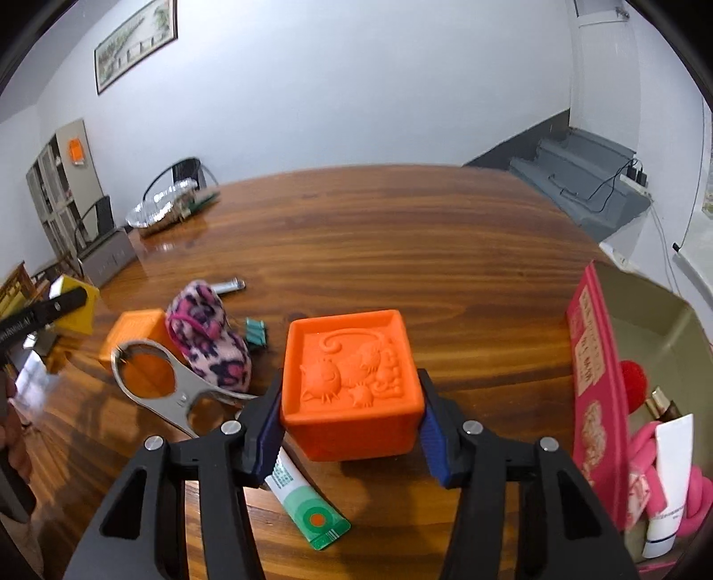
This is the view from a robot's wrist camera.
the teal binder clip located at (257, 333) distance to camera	21 cm
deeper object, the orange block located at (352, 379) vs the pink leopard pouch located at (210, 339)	the pink leopard pouch
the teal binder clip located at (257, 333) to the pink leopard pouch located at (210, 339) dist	5 cm
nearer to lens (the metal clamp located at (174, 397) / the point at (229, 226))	the metal clamp located at (174, 397)
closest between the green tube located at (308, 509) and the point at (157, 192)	the green tube located at (308, 509)
